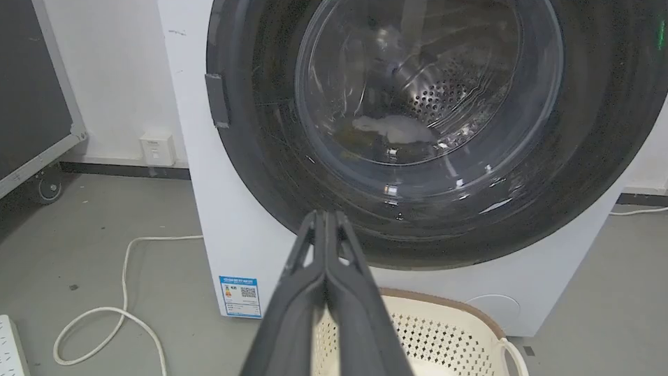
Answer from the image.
What's the camera's distance to the pale cloth at column 391, row 126?
[a] 474 millimeters
[b] 259 millimeters
[a] 474 millimeters
In this image, which is closer: the spot at column 312, row 178 or the spot at column 33, row 196?
[a] the spot at column 312, row 178
[b] the spot at column 33, row 196
[a] the spot at column 312, row 178
Is the spot at column 655, row 337 farther from the camera than the spot at column 460, row 277, or is it the other way around?
[a] the spot at column 460, row 277
[b] the spot at column 655, row 337
[b] the spot at column 655, row 337
Give the depth of the spot at column 467, row 279 relative to the camera.
[a] 573 millimeters
[b] 1944 millimeters
[c] 861 millimeters
[d] 1294 millimeters
[a] 573 millimeters
How far is the spot at column 432, row 56 from where the picture was taken?
[a] 423 millimeters
[b] 627 millimeters
[a] 423 millimeters
Along the viewing direction, how far away is the spot at column 23, row 55?
[a] 1826 millimeters
[b] 185 millimeters
[c] 851 millimeters
[d] 396 millimeters
[c] 851 millimeters
What's the as-the-crow-flies distance from the spot at column 33, row 196 to the pale cloth at column 391, row 126?
[a] 745 millimeters
[b] 328 millimeters
[c] 1123 millimeters
[d] 494 millimeters
[c] 1123 millimeters
Please give distance of the spot at column 312, row 178 from the spot at column 655, row 337.
[a] 1154 millimeters
[b] 404 millimeters
[c] 573 millimeters
[d] 813 millimeters
[d] 813 millimeters
